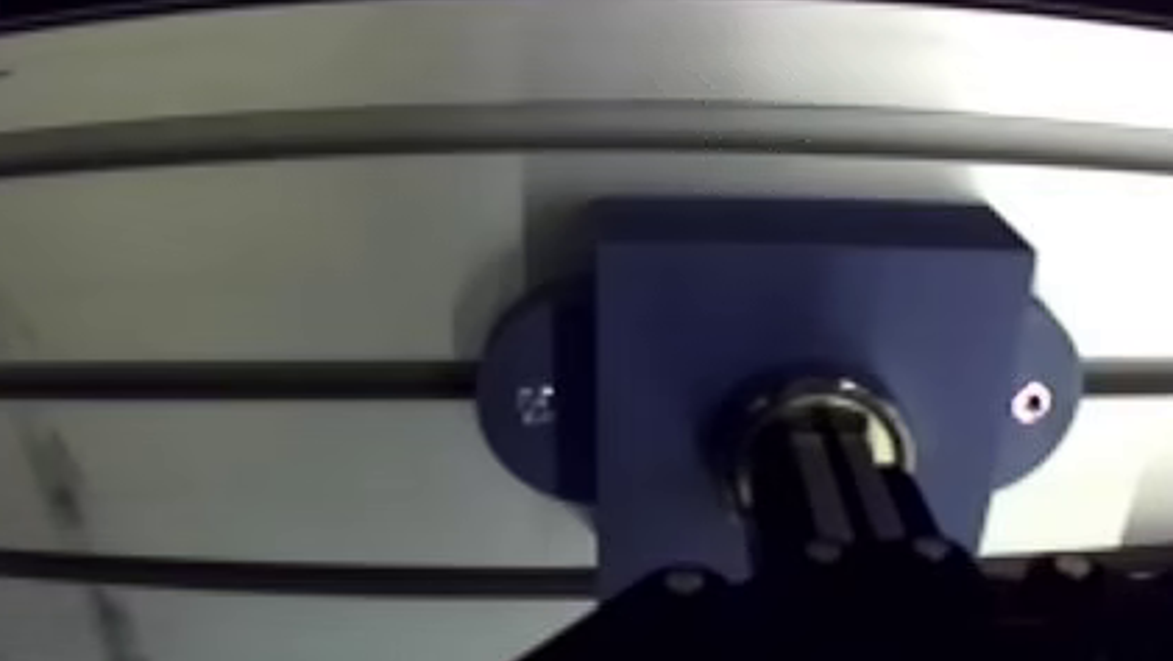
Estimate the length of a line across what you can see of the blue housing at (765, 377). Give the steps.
Real size ≈ 11.6 cm
Edges: (476, 413), (1071, 341)
Size in pixels = √((1071 - 476)² + (413 - 341)²) = 599 px
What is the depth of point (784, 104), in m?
0.185
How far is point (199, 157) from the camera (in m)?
0.188
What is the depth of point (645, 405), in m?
0.183
